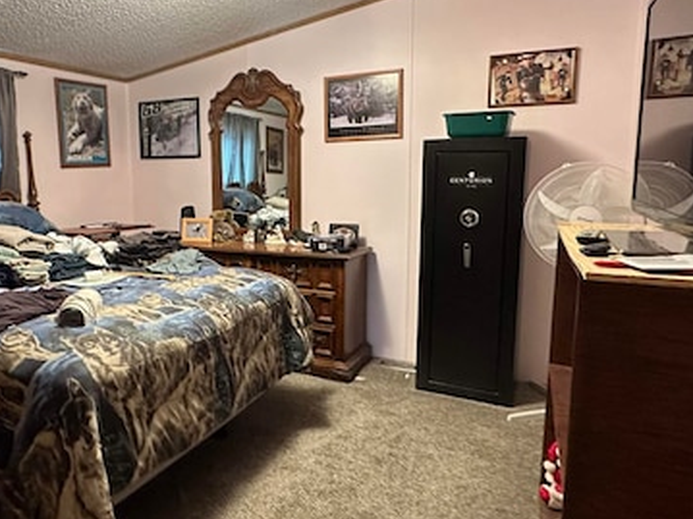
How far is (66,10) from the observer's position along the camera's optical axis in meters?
2.78

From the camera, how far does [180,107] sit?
4.07m

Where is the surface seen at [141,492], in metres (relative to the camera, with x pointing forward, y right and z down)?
(2.13, -0.87, 0.98)

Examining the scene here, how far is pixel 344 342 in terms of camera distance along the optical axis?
11.1 ft

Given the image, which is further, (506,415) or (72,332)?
(506,415)

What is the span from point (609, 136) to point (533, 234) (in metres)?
0.91

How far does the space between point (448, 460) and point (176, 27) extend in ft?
10.0

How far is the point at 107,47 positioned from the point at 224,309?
245 cm

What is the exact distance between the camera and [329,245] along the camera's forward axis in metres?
3.40

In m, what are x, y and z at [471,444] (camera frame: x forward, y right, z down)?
(2.68, 0.57, 0.88)

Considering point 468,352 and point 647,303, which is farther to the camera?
point 468,352

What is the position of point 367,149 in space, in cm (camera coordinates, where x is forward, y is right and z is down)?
(355, 12, -75)

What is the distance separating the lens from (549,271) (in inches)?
129

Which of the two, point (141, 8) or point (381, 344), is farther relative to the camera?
point (381, 344)

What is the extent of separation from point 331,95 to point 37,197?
232 centimetres

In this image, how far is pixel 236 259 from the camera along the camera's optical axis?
139 inches

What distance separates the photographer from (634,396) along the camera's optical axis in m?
1.22

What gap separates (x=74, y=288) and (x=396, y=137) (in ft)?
7.20

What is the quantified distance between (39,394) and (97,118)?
3.31 meters

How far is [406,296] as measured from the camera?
11.8 feet

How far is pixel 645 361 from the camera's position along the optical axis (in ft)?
3.94

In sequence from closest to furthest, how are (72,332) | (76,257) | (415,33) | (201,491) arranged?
(72,332)
(201,491)
(76,257)
(415,33)

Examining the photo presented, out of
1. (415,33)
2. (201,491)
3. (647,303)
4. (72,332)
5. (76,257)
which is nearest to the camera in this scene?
(647,303)
